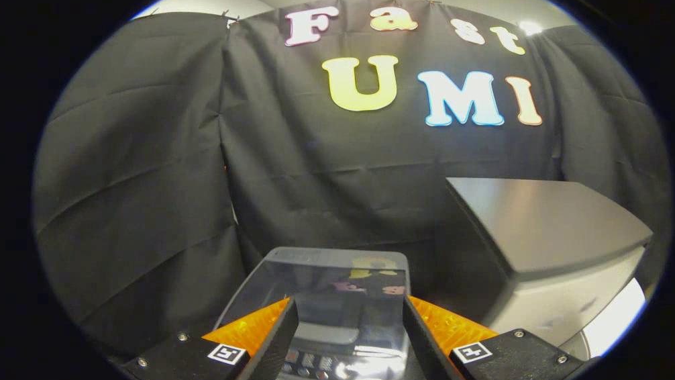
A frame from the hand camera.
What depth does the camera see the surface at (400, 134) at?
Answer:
about 85.1 centimeters
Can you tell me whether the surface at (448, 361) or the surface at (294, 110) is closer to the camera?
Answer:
the surface at (448, 361)
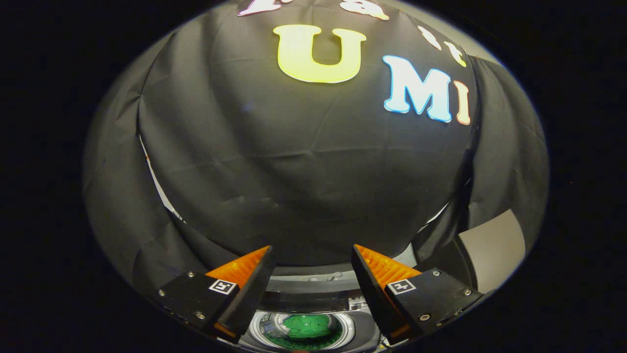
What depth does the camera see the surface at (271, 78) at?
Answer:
about 37.0 centimeters
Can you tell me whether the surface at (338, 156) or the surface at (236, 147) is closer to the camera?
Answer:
the surface at (236, 147)
